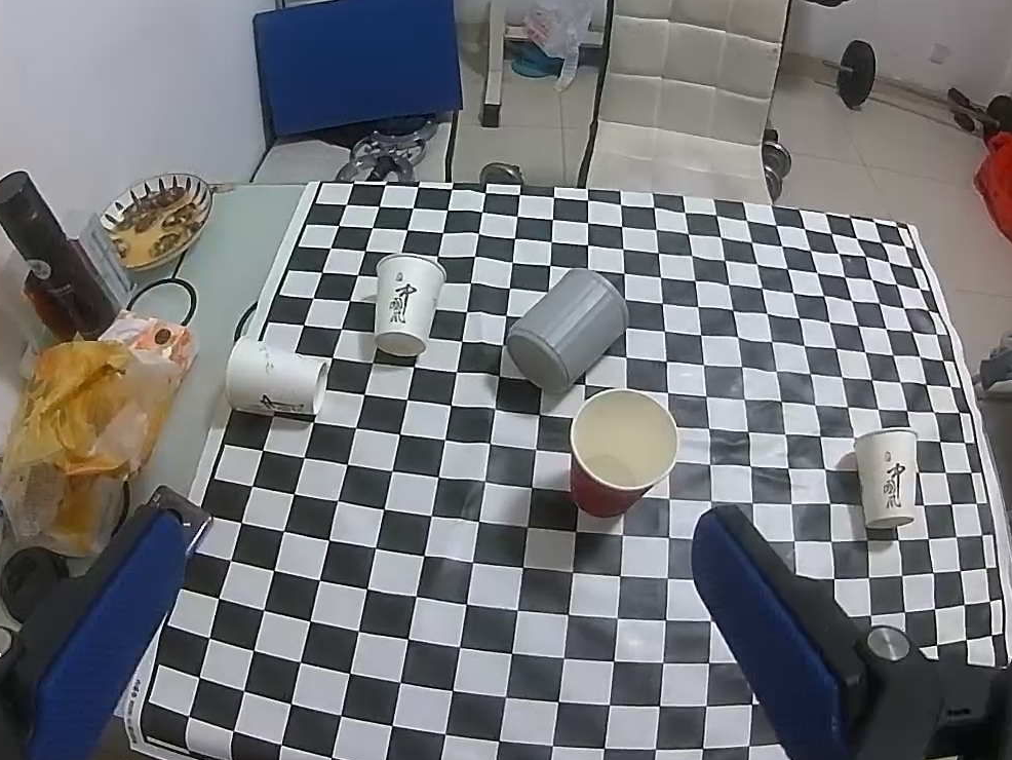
1. Rotate the picture so its right edge becomes the top. Is the grey cup @ column 567, row 329 now above or below the white paper cup @ column 274, row 377?
(A) above (B) below
(A) above
2. A scan reads the image's pixels row by row starting from the bottom. Which does it reach first, the red cup @ column 621, row 452 or the grey cup @ column 567, row 329?
(A) the red cup (B) the grey cup
(A) the red cup
3. Which border of the frame, left or right, lies nearest the white paper cup @ column 274, row 377?
(A) left (B) right
(A) left
